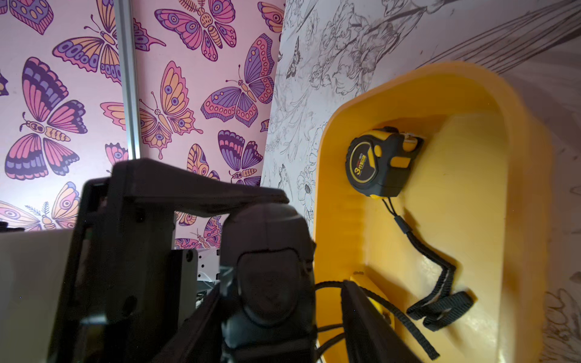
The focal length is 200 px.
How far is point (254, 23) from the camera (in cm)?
60.3
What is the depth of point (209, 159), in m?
0.712
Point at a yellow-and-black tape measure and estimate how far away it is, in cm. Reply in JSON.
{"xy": [377, 163], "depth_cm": 18.8}
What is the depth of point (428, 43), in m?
0.185
